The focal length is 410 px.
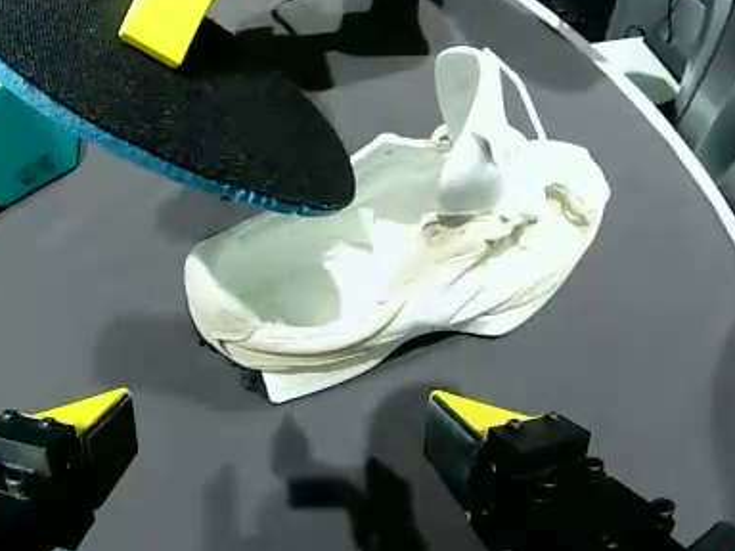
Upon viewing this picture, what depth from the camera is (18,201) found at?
1.113 ft

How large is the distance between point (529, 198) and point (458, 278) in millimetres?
58

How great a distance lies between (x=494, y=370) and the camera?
25.7 cm

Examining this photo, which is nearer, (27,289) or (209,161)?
(209,161)

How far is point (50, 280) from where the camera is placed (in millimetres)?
295

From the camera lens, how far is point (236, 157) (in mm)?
98

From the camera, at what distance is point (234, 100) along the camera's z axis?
0.11 meters

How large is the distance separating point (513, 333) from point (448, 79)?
0.18m

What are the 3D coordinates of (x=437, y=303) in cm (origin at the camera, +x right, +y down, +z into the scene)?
(3.5, 1.4, 20.2)

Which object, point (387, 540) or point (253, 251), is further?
point (387, 540)

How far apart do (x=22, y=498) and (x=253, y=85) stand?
0.14 metres

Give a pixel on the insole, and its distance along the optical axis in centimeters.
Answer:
[66,25], 6.4 centimeters

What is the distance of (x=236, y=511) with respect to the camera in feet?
0.73

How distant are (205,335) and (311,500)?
129mm

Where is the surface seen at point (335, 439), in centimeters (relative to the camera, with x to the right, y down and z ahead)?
(-1.7, 10.4, 24.3)

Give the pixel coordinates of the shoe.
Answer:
[408,257]

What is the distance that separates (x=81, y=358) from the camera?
264mm

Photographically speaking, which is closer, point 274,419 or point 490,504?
point 490,504

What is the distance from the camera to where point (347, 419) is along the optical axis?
248mm
